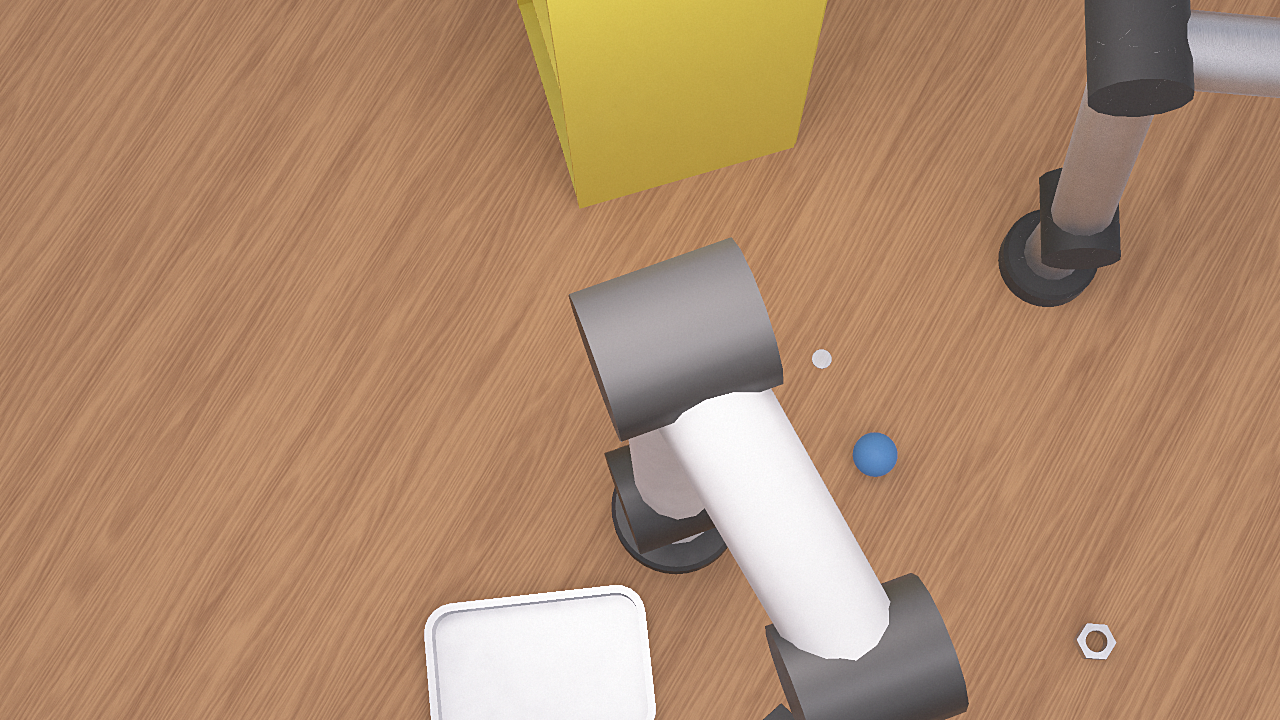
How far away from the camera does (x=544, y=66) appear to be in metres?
1.746

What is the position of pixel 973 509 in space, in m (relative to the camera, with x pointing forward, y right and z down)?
(1.648, 0.322, 0.144)

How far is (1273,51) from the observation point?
3.824 feet

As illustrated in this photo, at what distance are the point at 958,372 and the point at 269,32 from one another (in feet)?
2.576

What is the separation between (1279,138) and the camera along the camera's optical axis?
172.6 centimetres

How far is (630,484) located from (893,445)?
1.044ft

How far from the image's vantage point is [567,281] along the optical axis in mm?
1703

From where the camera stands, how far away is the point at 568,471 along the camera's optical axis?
1.661 metres

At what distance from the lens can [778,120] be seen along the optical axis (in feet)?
5.376

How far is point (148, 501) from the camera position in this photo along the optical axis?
1.660 metres

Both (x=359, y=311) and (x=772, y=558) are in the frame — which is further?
(x=359, y=311)

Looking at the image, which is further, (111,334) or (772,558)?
(111,334)

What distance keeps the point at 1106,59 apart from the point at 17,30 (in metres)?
1.151

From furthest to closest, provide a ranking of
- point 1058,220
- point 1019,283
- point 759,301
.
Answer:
point 1019,283 > point 1058,220 > point 759,301

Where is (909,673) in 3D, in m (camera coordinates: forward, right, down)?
(1.049, 0.166, 0.193)

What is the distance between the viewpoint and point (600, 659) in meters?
1.618

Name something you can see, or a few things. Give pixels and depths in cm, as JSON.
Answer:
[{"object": "coin", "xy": [821, 359], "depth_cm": 168.0}]

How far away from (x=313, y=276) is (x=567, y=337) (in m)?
0.263
